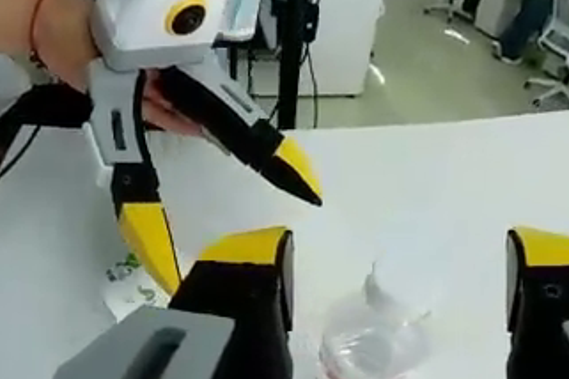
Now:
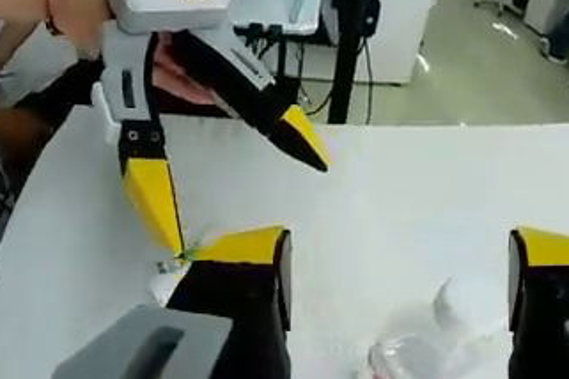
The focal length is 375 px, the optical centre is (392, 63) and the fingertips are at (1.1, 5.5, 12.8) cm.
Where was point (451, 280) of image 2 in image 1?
[381, 259]
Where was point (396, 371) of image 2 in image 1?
[345, 366]
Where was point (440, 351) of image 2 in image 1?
[384, 338]
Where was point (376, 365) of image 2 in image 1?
[327, 361]
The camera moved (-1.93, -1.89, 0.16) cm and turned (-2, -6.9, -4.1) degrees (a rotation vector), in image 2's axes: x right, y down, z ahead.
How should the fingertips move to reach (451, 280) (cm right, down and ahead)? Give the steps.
Match in image 1: (381, 259)
Lens distortion: too large to triangulate
Depth by eye ~ 15.0 cm
Right of the camera ~ 2.7 cm
Down from the camera ~ 10.0 cm
From the fingertips = (right, down, depth) - fingertips = (2.7, 10.0, 15.0) - (1.1, 5.5, 12.8) = (1.6, 4.5, 2.2) cm
Is that point where the fingertips would close? no
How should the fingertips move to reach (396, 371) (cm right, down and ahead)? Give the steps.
Match in image 1: (345, 366)
Lens distortion: too large to triangulate
Depth by eye ~ 15.3 cm
Right of the camera ~ 0.2 cm
Down from the camera ~ 16.8 cm
From the fingertips = (right, down, depth) - fingertips = (0.2, 16.8, 15.3) - (1.1, 5.5, 12.8) = (-0.9, 11.3, 2.5) cm
Is that point where the fingertips would close? no
